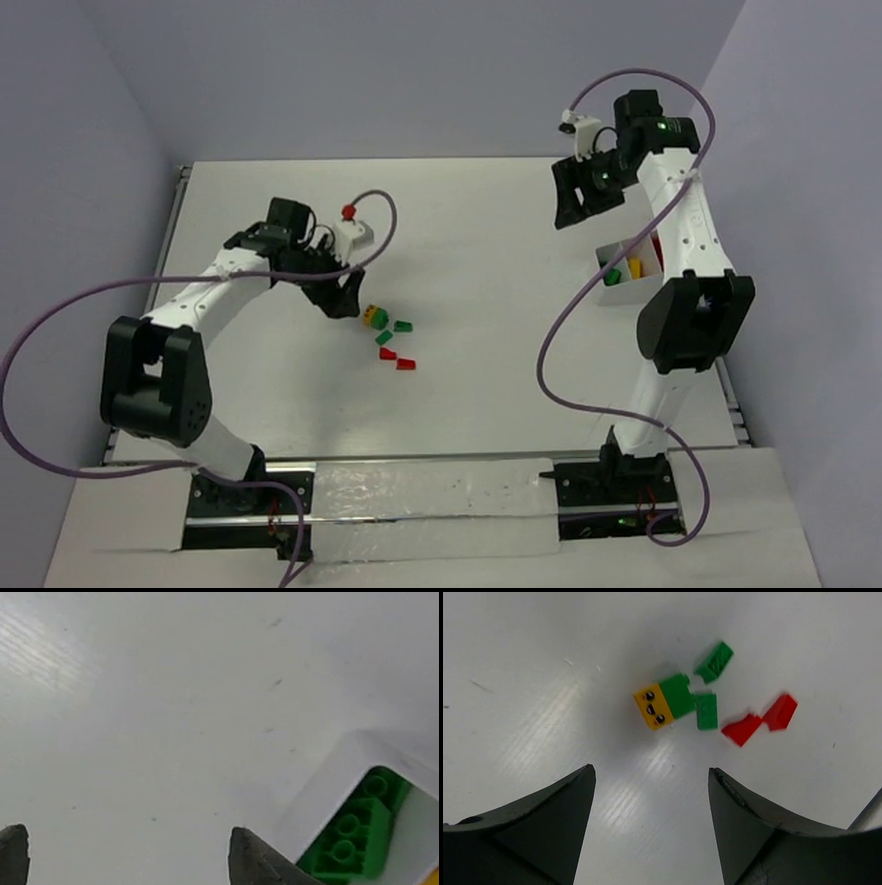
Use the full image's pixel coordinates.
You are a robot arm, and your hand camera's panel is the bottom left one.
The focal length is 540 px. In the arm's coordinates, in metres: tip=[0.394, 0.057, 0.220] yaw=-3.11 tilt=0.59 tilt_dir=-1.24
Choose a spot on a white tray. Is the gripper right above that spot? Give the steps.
White tray: at (319, 782)
Spot straight below the gripper: (204, 701)
Gap right in the image ≈ 0.073 m
Gap up in the image ≈ -0.043 m
Image right, in the arm's axes = (cos(yaw), sin(yaw)) = (cos(-3.11), sin(-3.11)) = (-1.000, -0.032)
Image up, in the arm's axes = (-sin(yaw), cos(yaw)) = (0.032, -1.000)
Move = gap right × image right + gap up × image up = 0.073 × (-1.000, -0.032) + (-0.043) × (0.032, -1.000) = (-0.074, 0.041) m
New position = tip + move = (0.394, 0.057) + (-0.074, 0.041) = (0.320, 0.098) m
Distance to move = √((-0.074)² + 0.041²) = 0.085 m
Lined up (within 0.02 m)? 0.085 ≥ 0.02, so no
